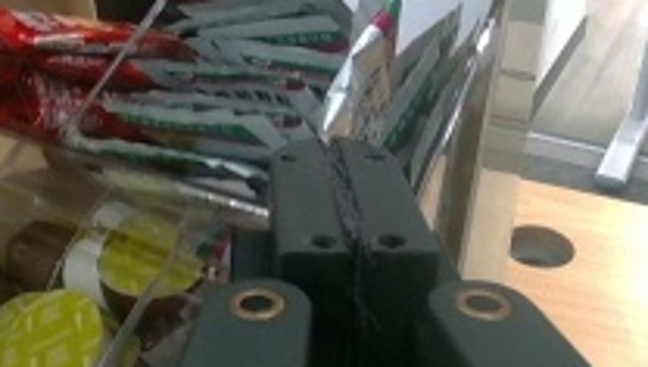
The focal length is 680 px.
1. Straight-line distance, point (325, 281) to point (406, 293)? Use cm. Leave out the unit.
1.0
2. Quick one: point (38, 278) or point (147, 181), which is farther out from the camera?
point (38, 278)
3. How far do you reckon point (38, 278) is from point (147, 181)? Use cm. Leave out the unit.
16.9
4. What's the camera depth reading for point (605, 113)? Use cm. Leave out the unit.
201.8
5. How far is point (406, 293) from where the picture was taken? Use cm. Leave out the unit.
8.1
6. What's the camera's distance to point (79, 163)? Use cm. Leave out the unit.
23.9
